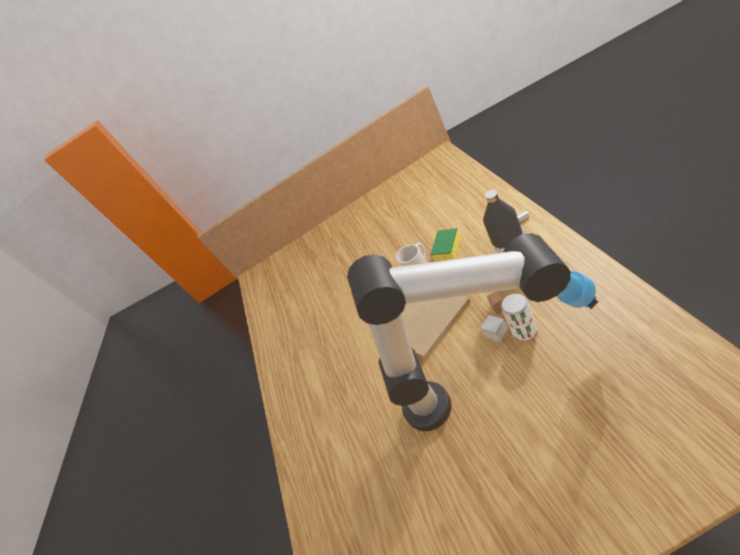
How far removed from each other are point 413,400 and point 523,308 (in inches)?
13.76

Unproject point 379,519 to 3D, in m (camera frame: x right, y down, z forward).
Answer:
(0.023, 0.562, 1.106)

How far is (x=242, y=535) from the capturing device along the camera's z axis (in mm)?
2185

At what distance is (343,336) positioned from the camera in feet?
5.110

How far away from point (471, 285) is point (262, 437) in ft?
6.410

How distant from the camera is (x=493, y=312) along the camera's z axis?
135.2cm

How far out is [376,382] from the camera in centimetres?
137.3

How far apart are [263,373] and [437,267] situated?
0.912 meters

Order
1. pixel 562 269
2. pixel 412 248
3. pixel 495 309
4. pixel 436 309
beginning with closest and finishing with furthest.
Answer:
pixel 562 269 → pixel 495 309 → pixel 436 309 → pixel 412 248

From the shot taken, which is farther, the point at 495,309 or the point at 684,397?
the point at 495,309

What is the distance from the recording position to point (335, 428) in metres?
1.330

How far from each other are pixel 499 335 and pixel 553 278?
385 millimetres

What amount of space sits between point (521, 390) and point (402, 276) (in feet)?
1.570

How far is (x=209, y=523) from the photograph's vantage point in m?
2.310

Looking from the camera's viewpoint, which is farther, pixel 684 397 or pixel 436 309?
pixel 436 309

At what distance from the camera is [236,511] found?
2283mm

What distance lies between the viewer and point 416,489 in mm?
1113

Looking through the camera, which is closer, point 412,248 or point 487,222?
point 487,222

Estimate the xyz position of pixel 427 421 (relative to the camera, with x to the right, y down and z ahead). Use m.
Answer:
(0.143, 0.356, 1.178)

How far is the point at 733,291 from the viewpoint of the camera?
1.916 meters

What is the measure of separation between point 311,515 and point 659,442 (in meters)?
0.810

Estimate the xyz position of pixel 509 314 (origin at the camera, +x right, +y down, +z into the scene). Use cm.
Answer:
(34.5, 9.3, 117.8)

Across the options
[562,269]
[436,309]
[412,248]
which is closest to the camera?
[562,269]
